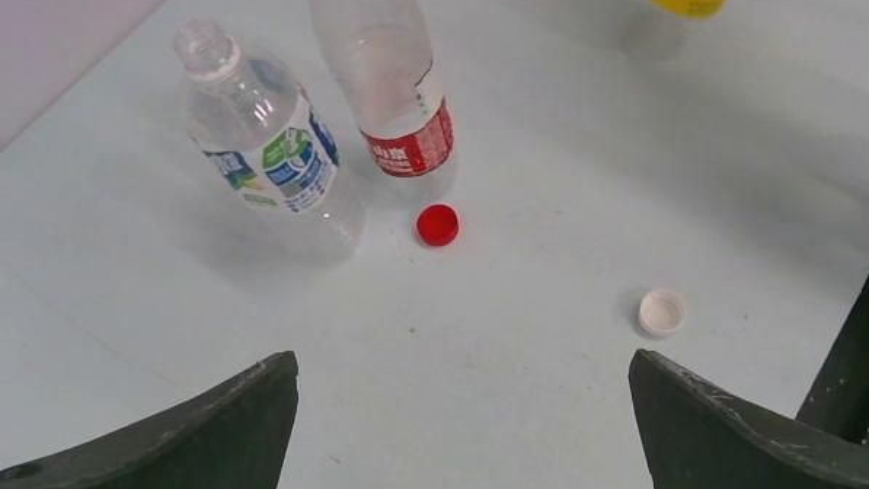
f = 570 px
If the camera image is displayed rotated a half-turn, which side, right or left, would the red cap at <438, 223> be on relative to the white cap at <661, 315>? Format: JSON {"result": "right"}
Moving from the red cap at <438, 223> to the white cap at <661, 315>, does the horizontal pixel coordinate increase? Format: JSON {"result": "yes"}
